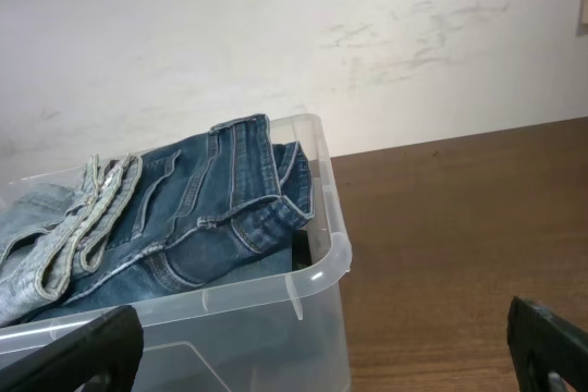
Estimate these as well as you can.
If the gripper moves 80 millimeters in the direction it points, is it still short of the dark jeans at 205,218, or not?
Yes

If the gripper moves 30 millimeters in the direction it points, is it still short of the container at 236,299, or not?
Yes

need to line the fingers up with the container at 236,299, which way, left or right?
Left

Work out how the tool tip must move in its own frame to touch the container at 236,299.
Left by 3.7 centimeters, down by 5.3 centimeters and forward by 7.0 centimeters

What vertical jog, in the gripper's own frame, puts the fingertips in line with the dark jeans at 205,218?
Down by 4.6 centimeters

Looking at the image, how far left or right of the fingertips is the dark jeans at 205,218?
Left by 7.3 centimeters

